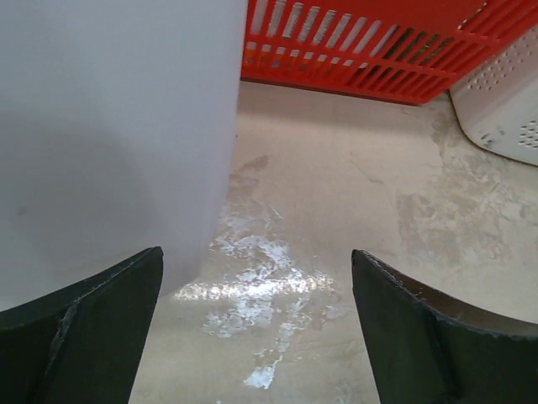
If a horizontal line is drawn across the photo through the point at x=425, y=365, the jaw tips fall above it.
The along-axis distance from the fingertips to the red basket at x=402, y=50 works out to 243 mm.
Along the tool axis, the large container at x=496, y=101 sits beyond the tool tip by 256 mm.
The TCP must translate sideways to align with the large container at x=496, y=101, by 266 mm to the right.
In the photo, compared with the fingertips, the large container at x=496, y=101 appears higher.
